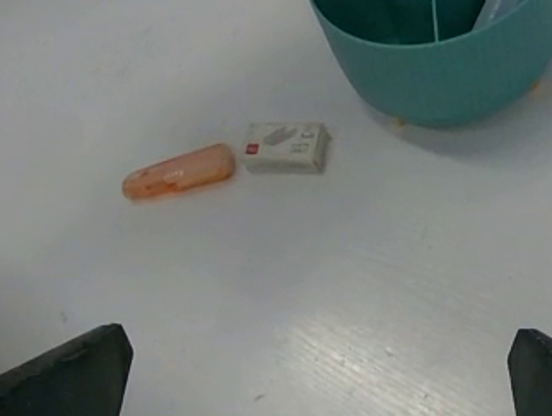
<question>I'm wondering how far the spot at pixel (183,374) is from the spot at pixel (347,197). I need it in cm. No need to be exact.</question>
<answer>I'd say 15 cm.</answer>
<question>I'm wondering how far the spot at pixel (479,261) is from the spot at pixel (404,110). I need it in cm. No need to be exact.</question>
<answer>I'd say 10 cm.</answer>
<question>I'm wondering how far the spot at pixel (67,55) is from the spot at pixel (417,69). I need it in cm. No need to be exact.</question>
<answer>I'd say 36 cm.</answer>
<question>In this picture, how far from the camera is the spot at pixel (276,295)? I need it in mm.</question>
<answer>421 mm, roughly.</answer>
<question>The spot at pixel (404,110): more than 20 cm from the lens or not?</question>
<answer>Yes.</answer>
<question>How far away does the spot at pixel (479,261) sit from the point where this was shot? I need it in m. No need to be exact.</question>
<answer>It's roughly 0.38 m from the lens.</answer>
